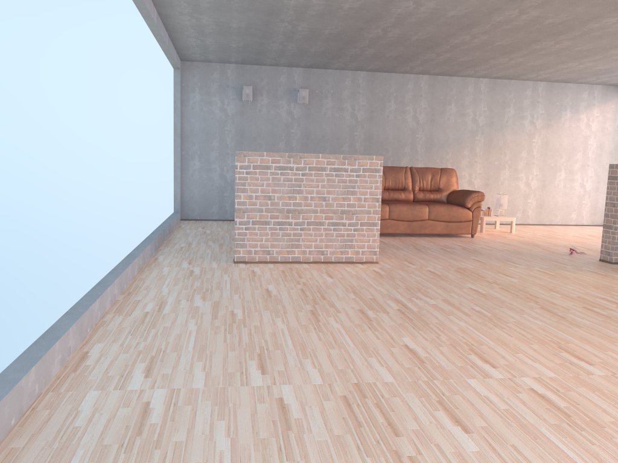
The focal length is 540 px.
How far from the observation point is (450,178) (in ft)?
26.4

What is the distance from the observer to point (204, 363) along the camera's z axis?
2563mm

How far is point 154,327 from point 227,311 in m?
0.52

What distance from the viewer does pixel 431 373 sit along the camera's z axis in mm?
2522

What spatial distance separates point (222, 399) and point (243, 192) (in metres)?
3.03

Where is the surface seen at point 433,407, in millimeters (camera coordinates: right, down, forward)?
(501, 713, 2161)

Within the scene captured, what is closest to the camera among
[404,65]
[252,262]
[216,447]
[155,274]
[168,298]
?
[216,447]

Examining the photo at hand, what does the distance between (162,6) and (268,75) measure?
323 centimetres

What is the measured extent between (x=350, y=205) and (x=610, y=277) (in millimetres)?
2495

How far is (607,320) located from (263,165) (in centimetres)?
306

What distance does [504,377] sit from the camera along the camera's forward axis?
250 centimetres

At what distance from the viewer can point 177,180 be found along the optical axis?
27.5ft

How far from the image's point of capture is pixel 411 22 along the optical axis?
5.61 meters

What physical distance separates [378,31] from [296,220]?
2.51 m

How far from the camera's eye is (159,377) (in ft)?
7.82

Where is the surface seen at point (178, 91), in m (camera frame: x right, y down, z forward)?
(-1.99, -2.14, 8.20)

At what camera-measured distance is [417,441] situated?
1893mm

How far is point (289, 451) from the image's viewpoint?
180 cm

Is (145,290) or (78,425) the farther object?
(145,290)

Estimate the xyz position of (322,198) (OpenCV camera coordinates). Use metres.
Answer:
(0.13, -0.32, 5.13)

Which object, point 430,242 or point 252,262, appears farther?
point 430,242

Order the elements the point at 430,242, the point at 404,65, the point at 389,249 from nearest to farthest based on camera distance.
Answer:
the point at 389,249 < the point at 430,242 < the point at 404,65

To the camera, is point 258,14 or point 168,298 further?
point 258,14
